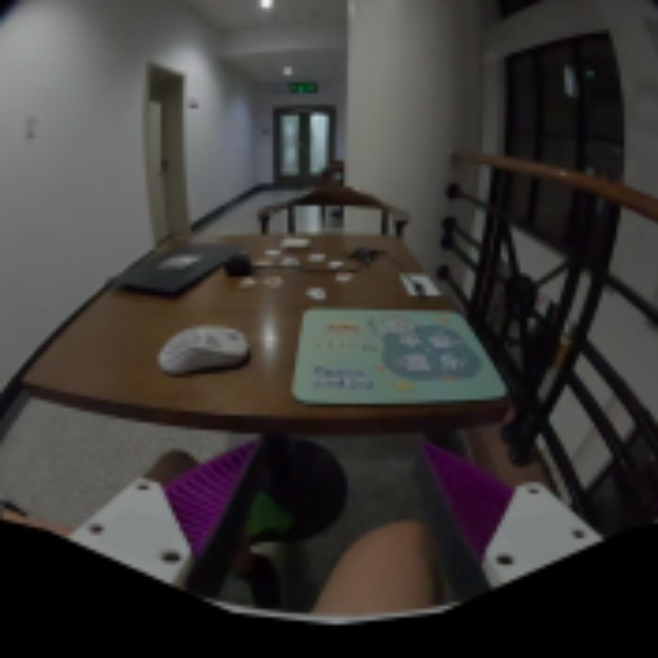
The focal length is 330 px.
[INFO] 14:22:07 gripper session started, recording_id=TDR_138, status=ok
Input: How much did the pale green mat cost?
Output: I can't tell its price from the photo.
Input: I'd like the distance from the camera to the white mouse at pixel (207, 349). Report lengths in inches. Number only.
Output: 15.0
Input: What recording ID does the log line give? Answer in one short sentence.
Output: The recording ID is TDR_138.
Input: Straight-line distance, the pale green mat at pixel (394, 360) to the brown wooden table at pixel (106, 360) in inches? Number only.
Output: 16.2
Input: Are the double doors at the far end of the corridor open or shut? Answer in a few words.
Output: They look shut.
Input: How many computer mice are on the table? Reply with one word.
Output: One
